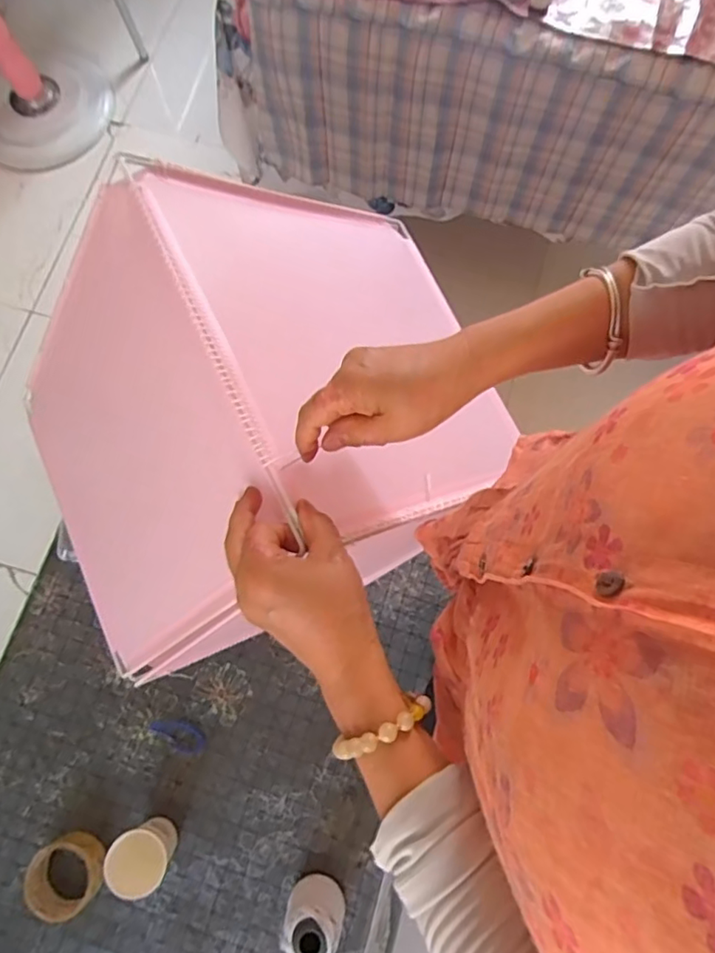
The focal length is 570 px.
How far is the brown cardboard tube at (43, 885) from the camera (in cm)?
74.1
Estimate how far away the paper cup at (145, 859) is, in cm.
71.1
